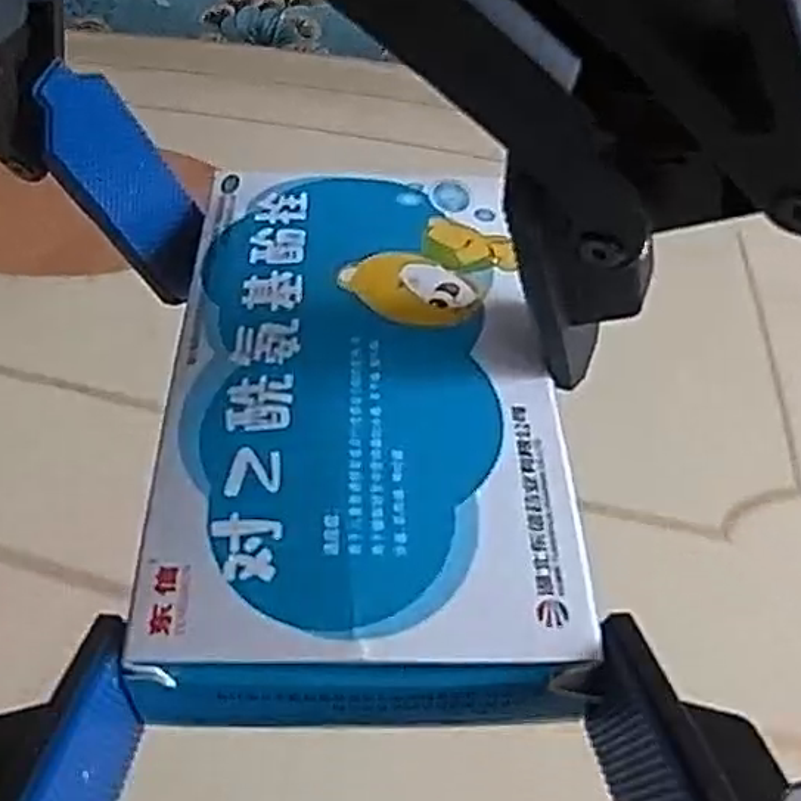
(1) Estimate the box @ <357, 466>'s real width, not how big it looks in the image.
(1) 10.7 centimeters (2) 19.5 centimeters (3) 5.9 centimeters (4) 35.5 centimeters
Solution: 3
(2) Guess how far the box @ <357, 466> is from the lens.
(1) 12.8 centimeters (2) 22.5 centimeters
Solution: 1
